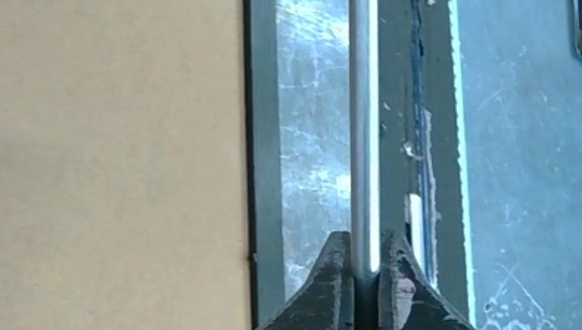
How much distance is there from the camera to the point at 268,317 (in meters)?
0.297

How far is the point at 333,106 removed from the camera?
0.390m

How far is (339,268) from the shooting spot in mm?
116

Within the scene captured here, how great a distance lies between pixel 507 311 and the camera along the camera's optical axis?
51.5 centimetres

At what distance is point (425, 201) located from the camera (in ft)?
1.460

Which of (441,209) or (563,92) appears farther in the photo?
(563,92)

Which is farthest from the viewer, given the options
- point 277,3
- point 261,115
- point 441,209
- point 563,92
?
point 563,92

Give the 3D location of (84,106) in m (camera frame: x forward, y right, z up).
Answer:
(0.251, -0.076, 0.022)

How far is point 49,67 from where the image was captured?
9.56 inches

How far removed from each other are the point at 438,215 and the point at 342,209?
10.3cm

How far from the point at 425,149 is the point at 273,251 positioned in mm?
189

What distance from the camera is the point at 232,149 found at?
30.0 centimetres

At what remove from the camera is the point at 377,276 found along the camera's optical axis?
0.111m

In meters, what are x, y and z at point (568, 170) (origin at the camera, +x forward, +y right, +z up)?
(0.661, 0.302, -0.006)

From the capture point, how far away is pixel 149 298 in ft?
0.851

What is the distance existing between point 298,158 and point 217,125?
76 millimetres

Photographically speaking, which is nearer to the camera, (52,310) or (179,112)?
(52,310)

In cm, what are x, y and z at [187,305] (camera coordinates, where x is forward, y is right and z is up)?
(27.2, -4.2, -5.8)

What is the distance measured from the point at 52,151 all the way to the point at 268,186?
101mm

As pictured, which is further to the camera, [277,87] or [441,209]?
[441,209]

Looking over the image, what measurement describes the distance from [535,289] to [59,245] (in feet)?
1.488

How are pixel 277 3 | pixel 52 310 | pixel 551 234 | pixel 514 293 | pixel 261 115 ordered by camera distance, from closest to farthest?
pixel 52 310, pixel 261 115, pixel 277 3, pixel 514 293, pixel 551 234

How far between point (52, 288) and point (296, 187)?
0.506ft
